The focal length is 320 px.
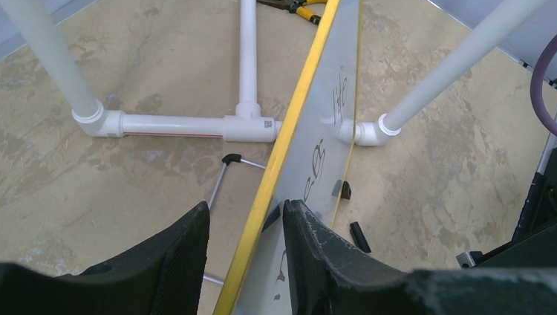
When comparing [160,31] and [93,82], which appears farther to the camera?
[160,31]

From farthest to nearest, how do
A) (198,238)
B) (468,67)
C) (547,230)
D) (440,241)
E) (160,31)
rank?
(160,31), (440,241), (468,67), (547,230), (198,238)

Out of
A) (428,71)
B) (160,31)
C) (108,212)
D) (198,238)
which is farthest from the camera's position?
(428,71)

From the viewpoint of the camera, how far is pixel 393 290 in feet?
0.125

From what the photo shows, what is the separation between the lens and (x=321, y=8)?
21.64 inches

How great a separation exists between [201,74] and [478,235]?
0.458m

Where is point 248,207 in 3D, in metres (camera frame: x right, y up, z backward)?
(-0.038, -0.063, -0.404)

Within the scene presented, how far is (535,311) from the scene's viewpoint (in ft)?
0.107

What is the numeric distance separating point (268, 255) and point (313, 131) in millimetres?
73

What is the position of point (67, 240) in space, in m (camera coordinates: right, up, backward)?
(-0.235, -0.092, -0.347)

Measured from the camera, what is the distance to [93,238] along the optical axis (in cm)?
35.3

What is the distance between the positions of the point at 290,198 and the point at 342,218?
0.278 metres

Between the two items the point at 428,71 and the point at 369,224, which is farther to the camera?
the point at 428,71

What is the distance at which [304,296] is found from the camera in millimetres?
87

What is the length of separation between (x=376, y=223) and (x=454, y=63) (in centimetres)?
21.9

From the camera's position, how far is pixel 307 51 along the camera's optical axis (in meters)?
0.515

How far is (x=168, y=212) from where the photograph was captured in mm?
380

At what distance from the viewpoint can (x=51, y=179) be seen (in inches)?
14.38

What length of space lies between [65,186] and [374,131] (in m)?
0.397

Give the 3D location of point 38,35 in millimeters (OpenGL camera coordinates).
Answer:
(-188, 96, -241)

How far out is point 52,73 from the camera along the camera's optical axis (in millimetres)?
278

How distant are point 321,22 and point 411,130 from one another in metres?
0.387

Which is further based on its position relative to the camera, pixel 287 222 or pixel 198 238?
pixel 287 222
